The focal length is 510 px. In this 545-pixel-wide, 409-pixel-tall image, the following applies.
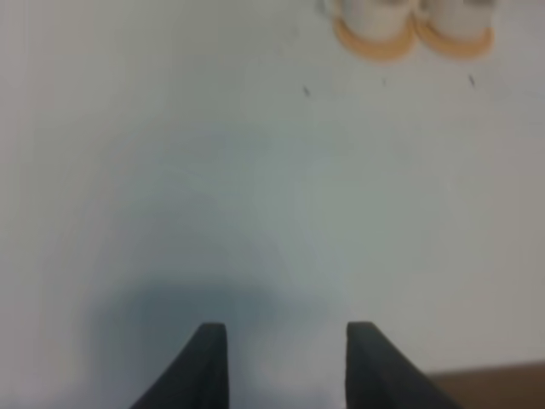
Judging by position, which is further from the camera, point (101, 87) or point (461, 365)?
point (101, 87)

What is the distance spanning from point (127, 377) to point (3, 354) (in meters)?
0.071

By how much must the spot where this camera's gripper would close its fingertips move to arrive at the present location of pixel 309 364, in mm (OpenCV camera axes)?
(16, 64, 187)

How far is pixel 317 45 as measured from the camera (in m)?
0.448

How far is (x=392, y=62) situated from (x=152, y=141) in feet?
0.709

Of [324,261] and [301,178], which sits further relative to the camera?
[301,178]

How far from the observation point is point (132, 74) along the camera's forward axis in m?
0.410

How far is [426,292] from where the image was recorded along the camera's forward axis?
343 mm

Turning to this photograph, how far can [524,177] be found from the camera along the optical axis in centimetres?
40.1

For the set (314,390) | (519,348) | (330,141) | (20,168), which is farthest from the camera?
(330,141)

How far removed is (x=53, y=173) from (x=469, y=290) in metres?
0.293

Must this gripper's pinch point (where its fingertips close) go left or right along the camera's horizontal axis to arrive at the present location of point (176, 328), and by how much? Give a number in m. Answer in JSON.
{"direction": "left", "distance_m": 0.064}

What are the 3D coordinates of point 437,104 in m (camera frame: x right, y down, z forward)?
(0.132, -0.085, 0.429)

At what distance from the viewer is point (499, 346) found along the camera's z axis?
0.329 metres

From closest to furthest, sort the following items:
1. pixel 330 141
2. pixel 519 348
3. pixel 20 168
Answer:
pixel 519 348 < pixel 20 168 < pixel 330 141

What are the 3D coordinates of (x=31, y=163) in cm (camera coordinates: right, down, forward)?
(-17.0, -3.1, 36.1)

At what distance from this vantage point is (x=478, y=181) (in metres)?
0.394

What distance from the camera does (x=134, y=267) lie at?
1.083 ft

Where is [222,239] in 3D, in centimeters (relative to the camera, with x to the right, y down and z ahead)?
(-3.7, 2.1, 34.7)

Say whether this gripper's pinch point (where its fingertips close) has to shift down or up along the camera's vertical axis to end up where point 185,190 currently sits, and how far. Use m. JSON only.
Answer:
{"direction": "up", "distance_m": 0.042}

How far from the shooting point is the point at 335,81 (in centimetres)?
42.9

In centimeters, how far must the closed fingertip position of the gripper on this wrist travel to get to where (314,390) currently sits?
19.6

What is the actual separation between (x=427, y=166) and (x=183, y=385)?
339 millimetres

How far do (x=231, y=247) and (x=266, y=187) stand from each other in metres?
0.054

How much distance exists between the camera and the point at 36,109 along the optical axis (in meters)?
0.383

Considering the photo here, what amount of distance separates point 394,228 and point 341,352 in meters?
0.098

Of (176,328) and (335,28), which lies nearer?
(176,328)
